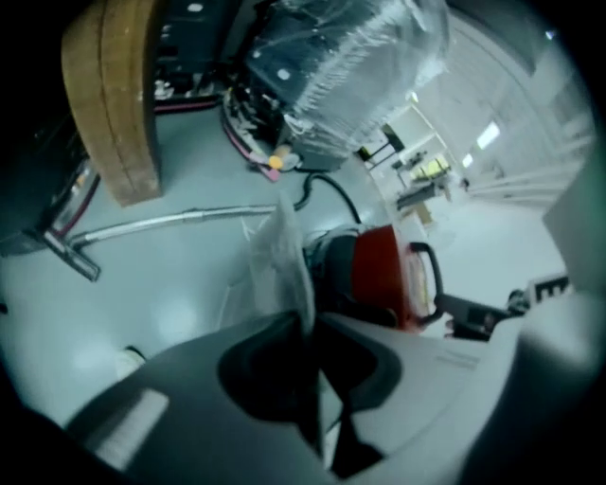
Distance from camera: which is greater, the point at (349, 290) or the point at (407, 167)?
point at (407, 167)
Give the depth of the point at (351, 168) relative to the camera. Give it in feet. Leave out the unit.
4.2
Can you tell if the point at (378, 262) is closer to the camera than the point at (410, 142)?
yep
